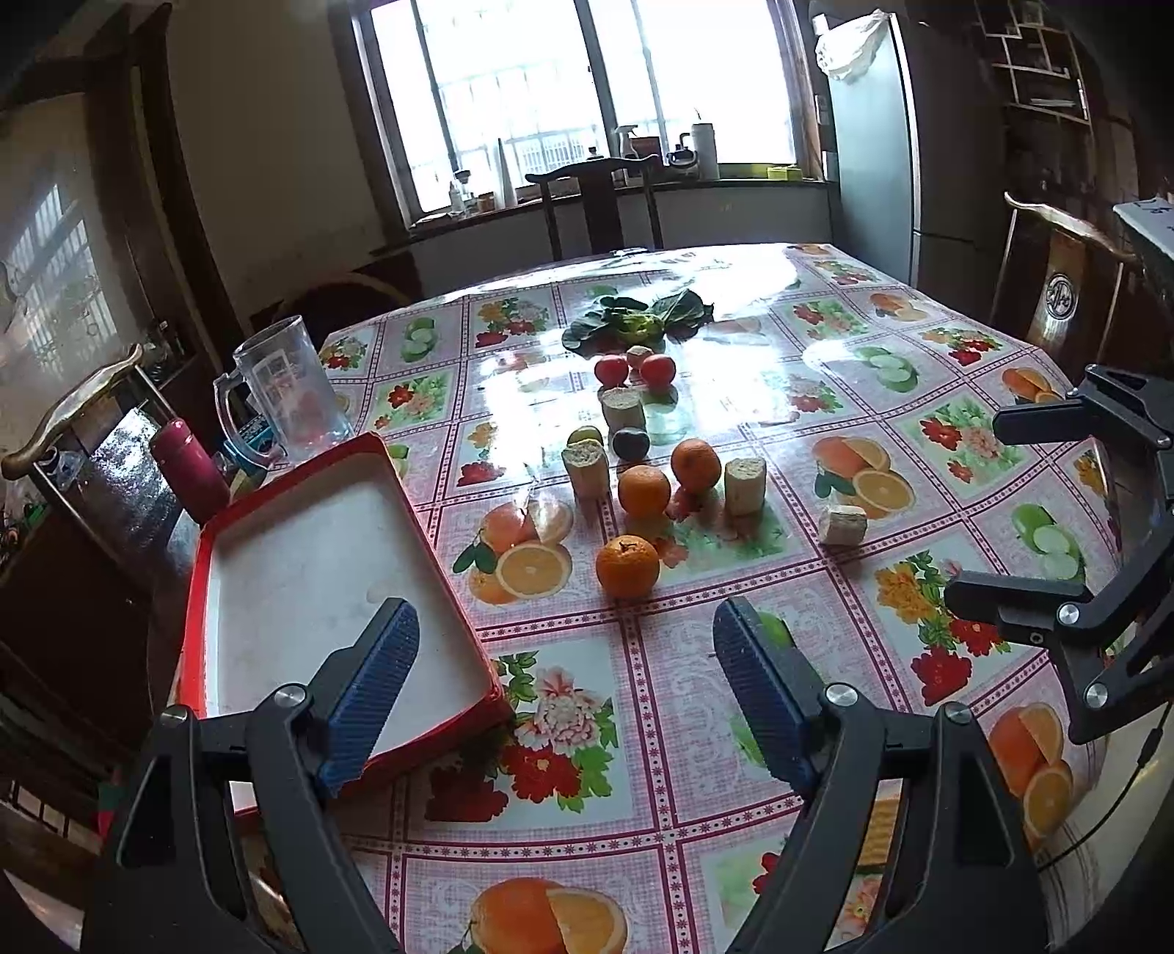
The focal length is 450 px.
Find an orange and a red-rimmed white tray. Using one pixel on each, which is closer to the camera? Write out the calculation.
Orange: pixel (625, 564), depth ≈ 23.1 cm
Red-rimmed white tray: pixel (295, 568), depth ≈ 30.9 cm
Comparison: 23.1 < 30.9
Answer: orange
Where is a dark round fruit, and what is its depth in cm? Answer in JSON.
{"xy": [629, 442], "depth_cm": 32.7}
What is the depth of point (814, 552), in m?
0.239
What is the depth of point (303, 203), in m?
1.293
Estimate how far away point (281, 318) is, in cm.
155.3
